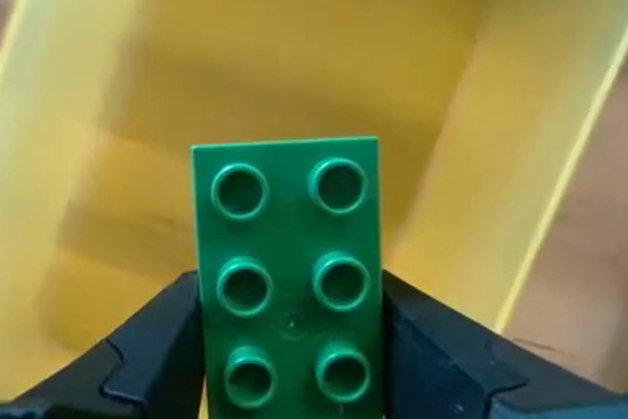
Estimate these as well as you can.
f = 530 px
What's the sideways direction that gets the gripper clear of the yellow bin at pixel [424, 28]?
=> left
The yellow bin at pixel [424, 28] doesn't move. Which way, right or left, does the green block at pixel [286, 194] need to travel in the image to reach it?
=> right
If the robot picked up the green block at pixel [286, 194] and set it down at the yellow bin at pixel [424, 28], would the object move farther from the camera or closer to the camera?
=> farther
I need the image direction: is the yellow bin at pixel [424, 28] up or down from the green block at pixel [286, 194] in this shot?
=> up
